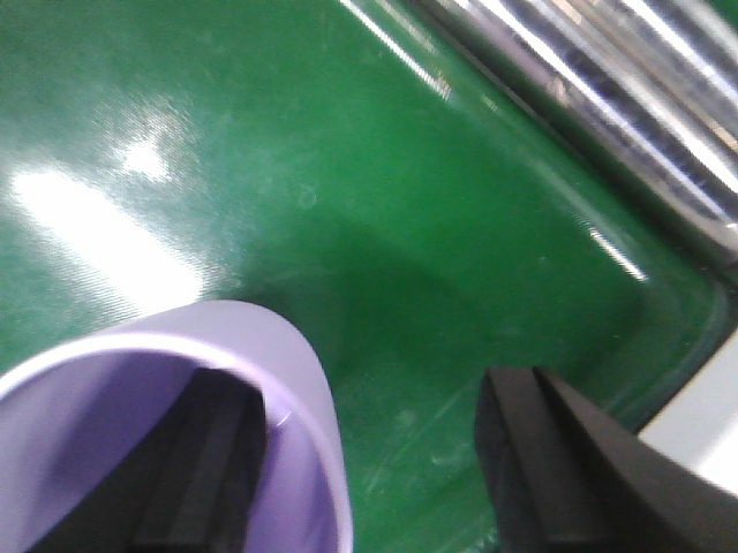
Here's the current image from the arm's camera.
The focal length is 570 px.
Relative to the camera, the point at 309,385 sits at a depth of 0.127 m.
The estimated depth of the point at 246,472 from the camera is 0.095 m.
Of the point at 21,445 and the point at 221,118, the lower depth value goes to the point at 21,445.
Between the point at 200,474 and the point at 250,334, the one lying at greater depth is the point at 250,334.
